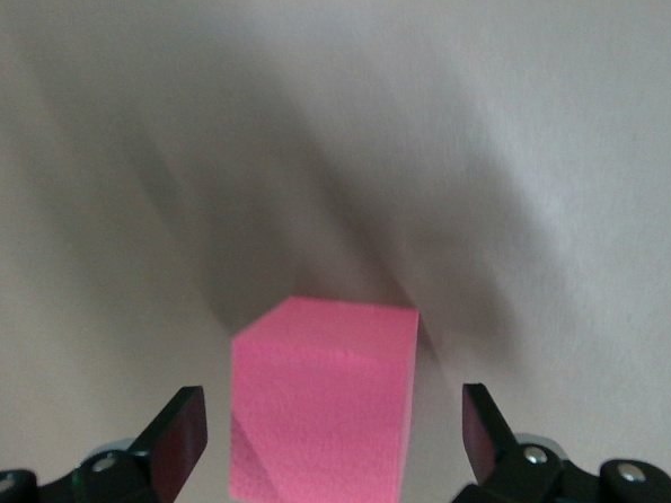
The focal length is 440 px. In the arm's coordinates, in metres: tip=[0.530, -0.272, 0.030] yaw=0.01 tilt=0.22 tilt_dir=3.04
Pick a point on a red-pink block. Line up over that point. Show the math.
Red-pink block: pixel (321, 403)
Going straight down, the gripper lands at: (334, 392)
Error right in the image ≈ 0.003 m
Error up in the image ≈ 0.009 m (as if seen from straight overhead; perspective puts the point's pixel below the landing spot)
Image right, in the arm's axes = (cos(yaw), sin(yaw)) = (cos(0.01), sin(0.01)) = (1.000, 0.010)
Image up, in the arm's axes = (-sin(yaw), cos(yaw)) = (-0.010, 1.000)
Move = error right * image right + error up * image up = 0.003 * (1.000, 0.010) + 0.009 * (-0.010, 1.000) = (0.003, 0.009) m
Target = tip + move = (0.530, -0.272) + (0.003, 0.009) = (0.533, -0.263) m
Distance to move = sqrt(0.003^2 + 0.009^2) = 0.009 m
Already lined up (within 0.02 m)? 0.009 < 0.02, so yes
